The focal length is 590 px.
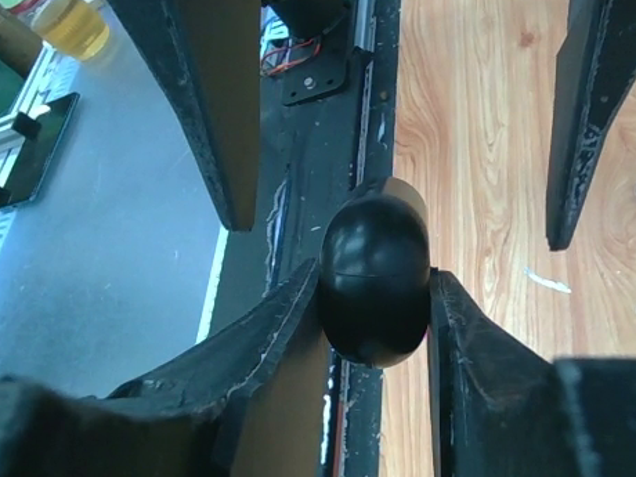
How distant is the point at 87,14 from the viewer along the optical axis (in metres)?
0.847

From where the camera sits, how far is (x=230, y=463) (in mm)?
64

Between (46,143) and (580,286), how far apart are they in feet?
2.264

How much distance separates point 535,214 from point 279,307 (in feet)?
0.993

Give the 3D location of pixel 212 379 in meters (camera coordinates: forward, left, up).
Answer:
(0.081, 0.013, -0.018)

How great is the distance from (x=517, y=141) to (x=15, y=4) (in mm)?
682

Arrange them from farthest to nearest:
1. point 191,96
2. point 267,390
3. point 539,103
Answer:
point 539,103
point 191,96
point 267,390

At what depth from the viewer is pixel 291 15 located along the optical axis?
559 millimetres

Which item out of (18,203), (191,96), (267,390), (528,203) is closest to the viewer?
(267,390)

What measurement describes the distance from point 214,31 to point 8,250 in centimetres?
65.9

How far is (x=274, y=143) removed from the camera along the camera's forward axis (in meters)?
0.551

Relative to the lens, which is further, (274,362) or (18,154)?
(18,154)

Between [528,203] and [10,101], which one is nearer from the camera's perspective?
[528,203]

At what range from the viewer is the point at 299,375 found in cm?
10.1

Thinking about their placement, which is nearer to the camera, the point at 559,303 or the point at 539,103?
the point at 559,303

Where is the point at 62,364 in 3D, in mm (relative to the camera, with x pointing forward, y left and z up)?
(572, 224, -112)

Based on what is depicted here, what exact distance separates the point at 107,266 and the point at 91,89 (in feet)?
1.053

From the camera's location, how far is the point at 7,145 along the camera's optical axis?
0.852 metres

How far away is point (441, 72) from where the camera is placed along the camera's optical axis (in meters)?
0.482

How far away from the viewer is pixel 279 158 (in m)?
0.538

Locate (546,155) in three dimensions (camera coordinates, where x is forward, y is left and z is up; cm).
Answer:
(39.1, -15.8, 5.7)

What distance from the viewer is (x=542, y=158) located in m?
0.392
